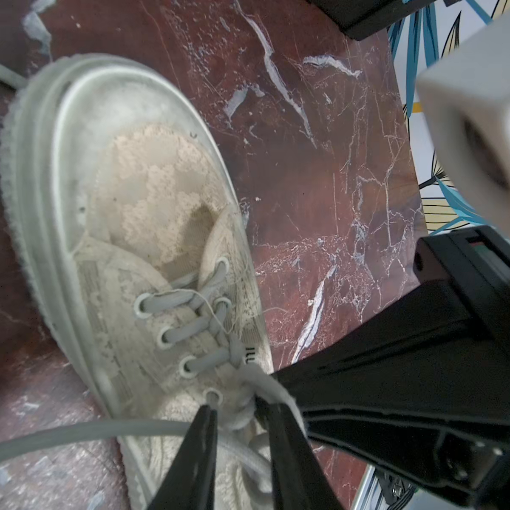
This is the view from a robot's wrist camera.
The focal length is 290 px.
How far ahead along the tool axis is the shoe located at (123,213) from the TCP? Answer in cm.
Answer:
approximately 4.5 cm
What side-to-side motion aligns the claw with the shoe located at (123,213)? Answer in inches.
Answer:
left 1.9 in
